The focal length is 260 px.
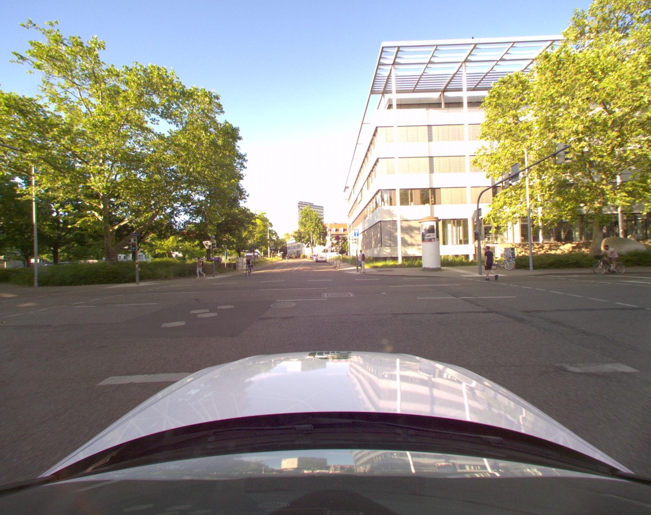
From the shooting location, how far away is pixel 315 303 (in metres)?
8.33

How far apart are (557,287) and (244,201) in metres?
29.1

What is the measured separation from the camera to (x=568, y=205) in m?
19.4

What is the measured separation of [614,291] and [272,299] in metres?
11.8

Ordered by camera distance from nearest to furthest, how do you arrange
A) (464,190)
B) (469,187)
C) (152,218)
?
1. (152,218)
2. (469,187)
3. (464,190)

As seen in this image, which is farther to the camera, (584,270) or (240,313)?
(584,270)

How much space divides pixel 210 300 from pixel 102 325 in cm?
340

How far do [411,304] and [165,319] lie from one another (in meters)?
6.67

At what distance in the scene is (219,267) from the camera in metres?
31.3

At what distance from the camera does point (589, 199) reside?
19.9 metres

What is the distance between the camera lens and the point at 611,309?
21.3ft

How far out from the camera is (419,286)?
11.6 metres

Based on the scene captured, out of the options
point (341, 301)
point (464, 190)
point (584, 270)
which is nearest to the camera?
point (341, 301)

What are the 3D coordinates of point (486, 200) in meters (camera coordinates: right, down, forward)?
(19.20, -6.69, 31.31)

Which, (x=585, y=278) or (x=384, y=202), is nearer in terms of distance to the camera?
(x=585, y=278)

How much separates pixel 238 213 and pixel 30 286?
1658 cm

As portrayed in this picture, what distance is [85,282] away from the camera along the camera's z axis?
18.7 meters

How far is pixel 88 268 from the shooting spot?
18901 millimetres

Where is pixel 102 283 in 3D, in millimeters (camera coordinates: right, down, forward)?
(-15714, 1777, 18733)

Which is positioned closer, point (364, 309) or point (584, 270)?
point (364, 309)

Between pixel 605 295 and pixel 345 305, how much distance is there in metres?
8.34

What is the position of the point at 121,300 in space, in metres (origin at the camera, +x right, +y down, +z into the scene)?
(-8.24, 1.70, 10.72)

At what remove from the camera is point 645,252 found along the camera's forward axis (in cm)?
1846
